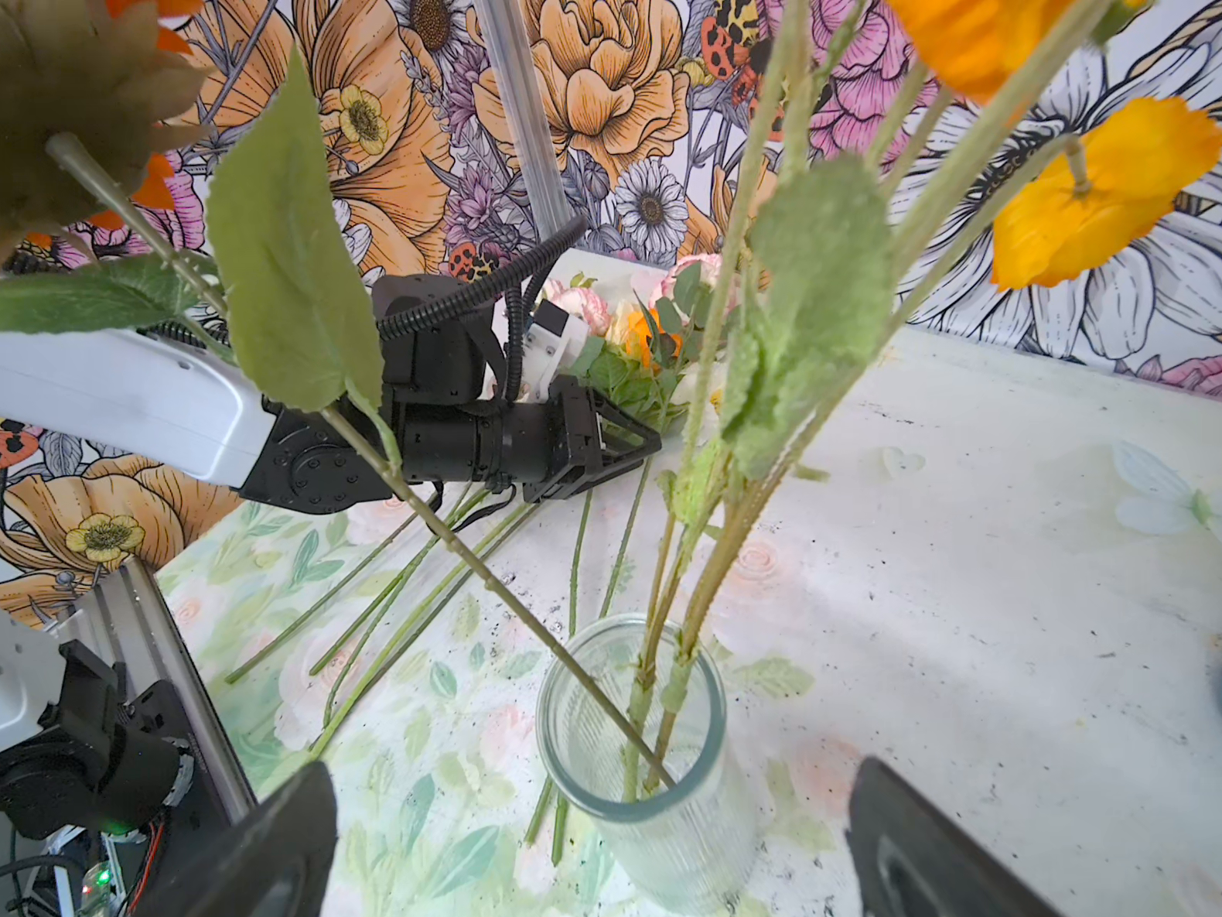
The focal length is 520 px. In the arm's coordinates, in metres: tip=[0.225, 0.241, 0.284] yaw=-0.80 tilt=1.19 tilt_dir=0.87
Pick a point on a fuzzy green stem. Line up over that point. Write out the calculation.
Fuzzy green stem: pixel (964, 165)
Spot straight below the gripper: (687, 903)
Error right in the picture ~ 0.074 m
Error up in the picture ~ 0.065 m
Picture right, in the arm's axes = (cos(yaw), sin(yaw)) = (cos(-0.80), sin(-0.80)) = (0.697, -0.717)
Picture up, in the arm's axes = (-sin(yaw), cos(yaw)) = (0.717, 0.697)
Move = error right * picture right + error up * picture up = 0.074 * (0.697, -0.717) + 0.065 * (0.717, 0.697) = (0.098, -0.008) m
New position = tip + move = (0.225, 0.241) + (0.098, -0.008) = (0.323, 0.233) m
Length of the move = sqrt(0.098**2 + (-0.008)**2) = 0.098 m
Already lined up (within 0.02 m)? 0.098 >= 0.02, so no
